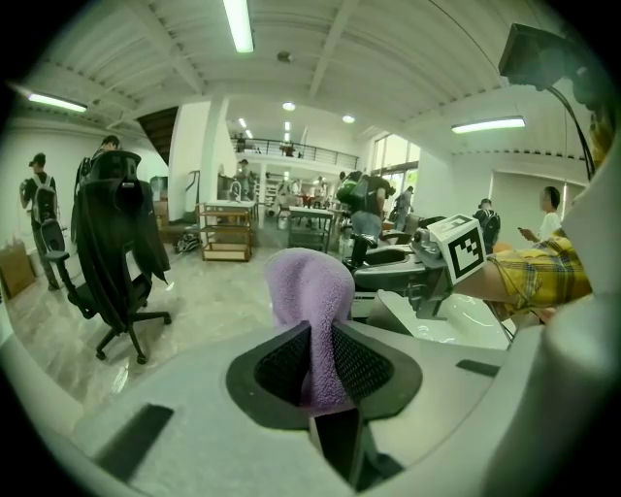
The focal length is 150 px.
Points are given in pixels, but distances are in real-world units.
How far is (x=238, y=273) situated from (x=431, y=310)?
1.92 meters

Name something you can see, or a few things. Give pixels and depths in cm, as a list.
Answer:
- purple cloth [312,291]: 10.8 cm

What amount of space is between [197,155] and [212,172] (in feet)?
3.89

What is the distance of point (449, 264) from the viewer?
0.14 meters

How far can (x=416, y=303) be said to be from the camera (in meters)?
0.20

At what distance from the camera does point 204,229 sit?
182.3 centimetres

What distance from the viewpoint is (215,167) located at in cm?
201.4

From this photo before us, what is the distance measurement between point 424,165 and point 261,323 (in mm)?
5754

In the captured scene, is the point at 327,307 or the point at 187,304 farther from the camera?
the point at 187,304

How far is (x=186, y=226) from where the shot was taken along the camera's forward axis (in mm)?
2192

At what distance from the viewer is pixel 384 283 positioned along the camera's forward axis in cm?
18.4

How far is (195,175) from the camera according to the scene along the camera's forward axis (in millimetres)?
2209

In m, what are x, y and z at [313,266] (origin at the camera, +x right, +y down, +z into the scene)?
(-0.002, 0.013, 0.114)

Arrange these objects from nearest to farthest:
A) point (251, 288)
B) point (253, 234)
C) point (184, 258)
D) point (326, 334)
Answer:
point (326, 334) → point (251, 288) → point (184, 258) → point (253, 234)

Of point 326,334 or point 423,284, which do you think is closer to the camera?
point 326,334

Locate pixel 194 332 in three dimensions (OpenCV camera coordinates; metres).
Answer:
(-0.913, 0.622, 0.825)

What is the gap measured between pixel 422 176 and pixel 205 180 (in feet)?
18.65

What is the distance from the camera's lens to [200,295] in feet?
3.95
